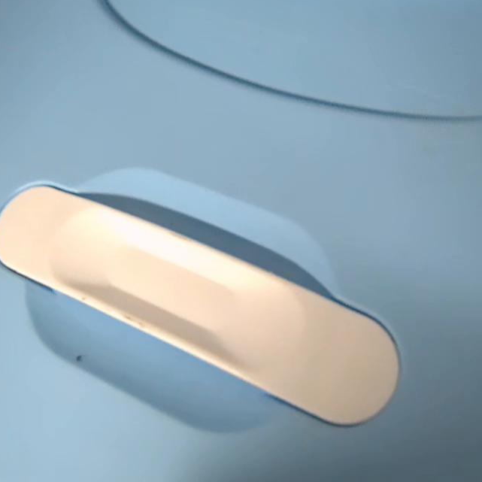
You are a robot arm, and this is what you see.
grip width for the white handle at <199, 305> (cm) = 2.4
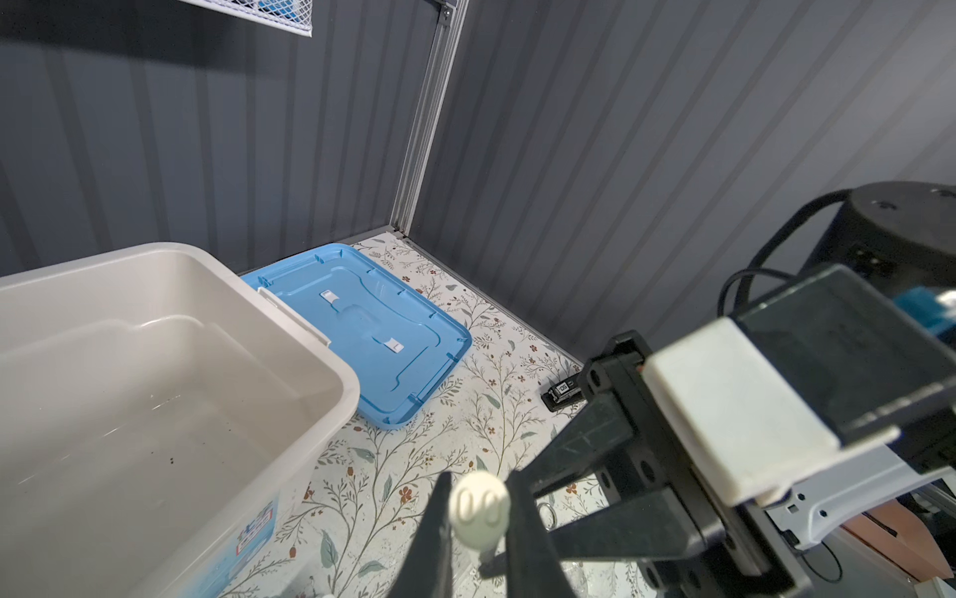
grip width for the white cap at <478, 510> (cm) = 1.4
